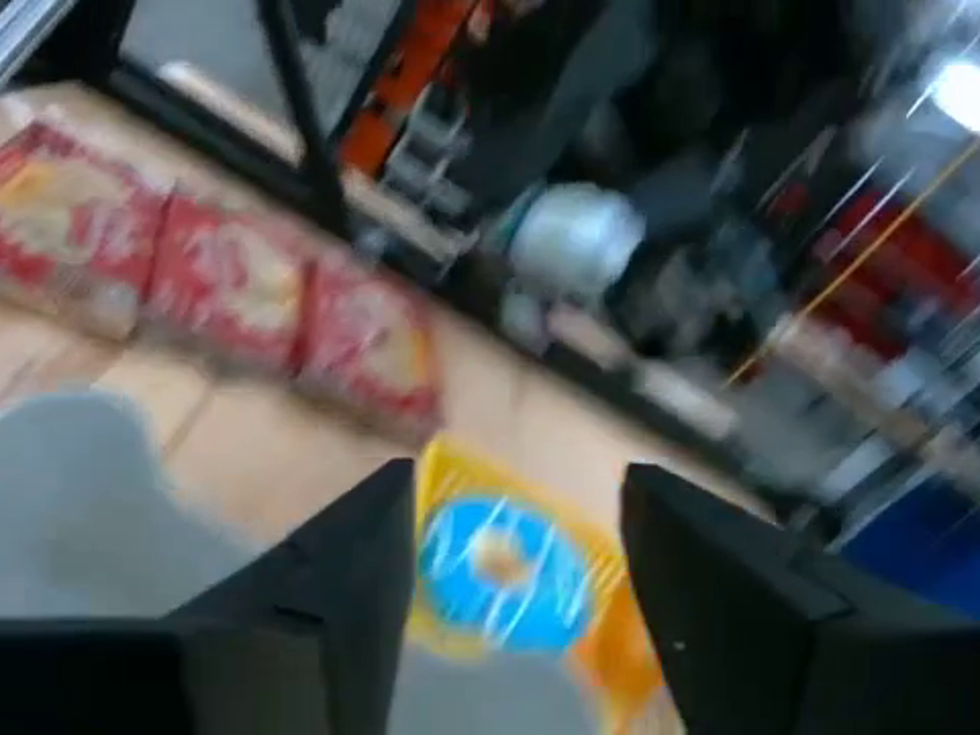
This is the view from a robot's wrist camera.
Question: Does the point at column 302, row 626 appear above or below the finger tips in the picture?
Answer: Below

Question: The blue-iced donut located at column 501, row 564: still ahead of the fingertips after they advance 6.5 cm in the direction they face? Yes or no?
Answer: Yes

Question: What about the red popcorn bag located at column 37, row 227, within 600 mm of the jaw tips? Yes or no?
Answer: Yes

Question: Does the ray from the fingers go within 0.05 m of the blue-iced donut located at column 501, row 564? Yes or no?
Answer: No

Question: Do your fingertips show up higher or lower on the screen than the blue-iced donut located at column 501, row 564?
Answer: Higher

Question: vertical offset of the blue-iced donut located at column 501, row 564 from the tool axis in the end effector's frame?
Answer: 11.3 cm down

